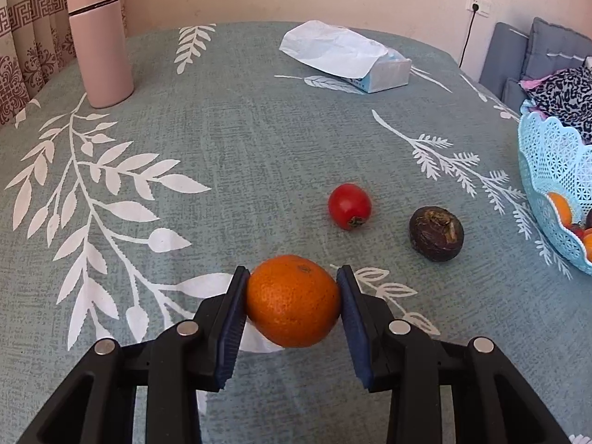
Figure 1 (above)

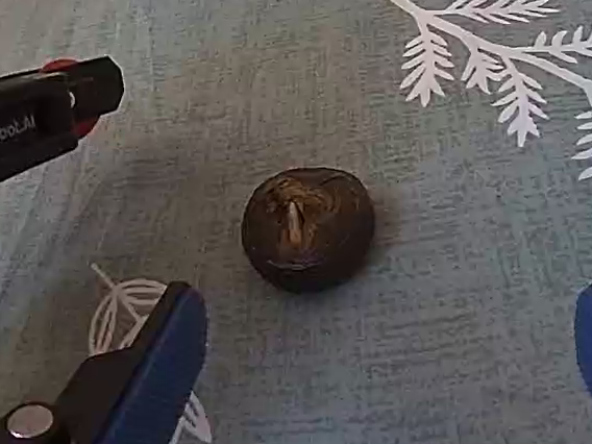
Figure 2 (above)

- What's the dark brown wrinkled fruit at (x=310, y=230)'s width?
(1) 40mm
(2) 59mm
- (1)
